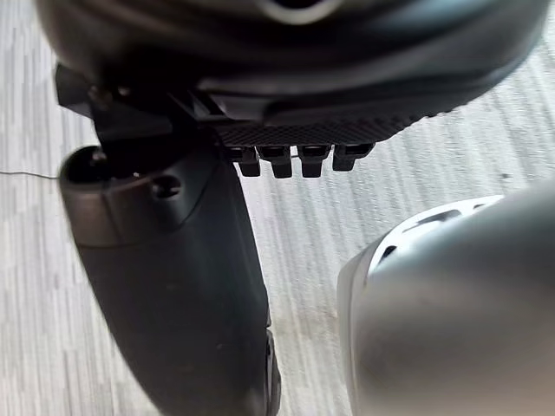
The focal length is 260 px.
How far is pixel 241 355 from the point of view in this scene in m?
0.06

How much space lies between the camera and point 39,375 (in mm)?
909

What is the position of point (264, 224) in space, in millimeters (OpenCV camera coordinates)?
(-50, 33, 630)

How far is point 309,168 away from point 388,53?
0.468 feet

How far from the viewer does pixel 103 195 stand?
0.04 m

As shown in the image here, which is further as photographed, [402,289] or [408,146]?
[408,146]

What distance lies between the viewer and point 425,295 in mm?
129

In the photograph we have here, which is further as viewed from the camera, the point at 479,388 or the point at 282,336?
the point at 282,336

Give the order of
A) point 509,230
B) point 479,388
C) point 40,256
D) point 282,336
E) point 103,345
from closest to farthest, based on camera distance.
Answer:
point 509,230, point 479,388, point 282,336, point 103,345, point 40,256

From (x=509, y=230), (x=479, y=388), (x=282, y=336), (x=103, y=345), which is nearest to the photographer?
(x=509, y=230)

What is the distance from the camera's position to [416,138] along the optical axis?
1.719 feet

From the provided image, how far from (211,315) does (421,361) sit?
0.12 metres

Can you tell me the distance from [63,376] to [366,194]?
1130mm

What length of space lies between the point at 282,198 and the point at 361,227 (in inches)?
7.56

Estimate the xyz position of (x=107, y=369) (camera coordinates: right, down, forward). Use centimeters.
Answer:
(-53.3, 47.8, 77.8)

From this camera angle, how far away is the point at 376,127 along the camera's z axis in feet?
0.23

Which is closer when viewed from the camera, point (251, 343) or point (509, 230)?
point (251, 343)

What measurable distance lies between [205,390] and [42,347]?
1283mm

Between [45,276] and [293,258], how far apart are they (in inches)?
38.32

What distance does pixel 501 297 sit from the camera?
0.15 meters

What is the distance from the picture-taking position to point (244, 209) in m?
0.07

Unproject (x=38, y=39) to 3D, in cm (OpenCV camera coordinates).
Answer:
(-114.0, -79.5, 116.3)

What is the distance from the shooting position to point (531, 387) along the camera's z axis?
0.12 m
